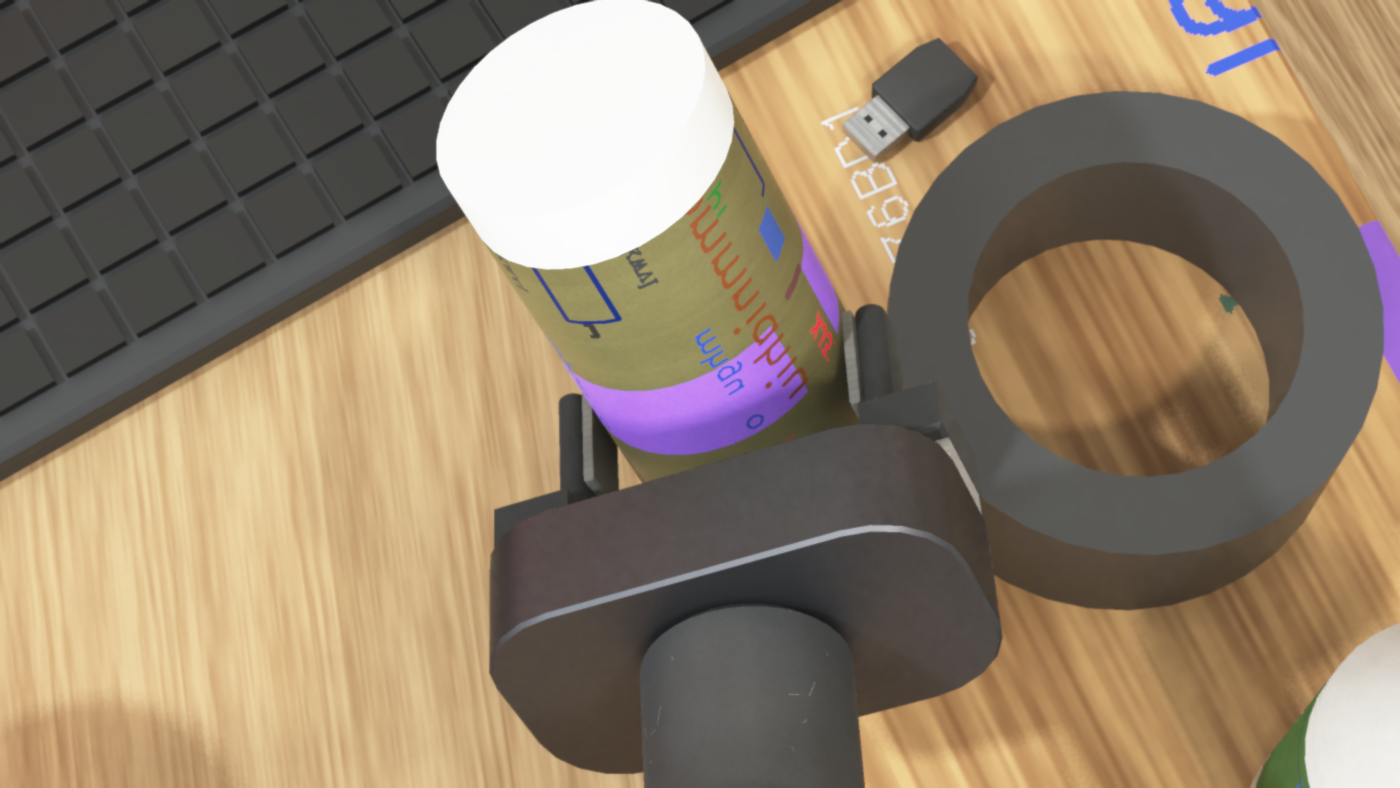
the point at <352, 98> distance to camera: 73.1cm.
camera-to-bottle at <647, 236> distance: 55.4cm.
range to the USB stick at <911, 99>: 73.7cm.
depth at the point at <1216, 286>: 72.7cm.
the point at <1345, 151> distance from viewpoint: 149.3cm.
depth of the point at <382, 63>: 73.1cm.
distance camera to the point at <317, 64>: 73.1cm.
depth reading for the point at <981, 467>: 66.3cm.
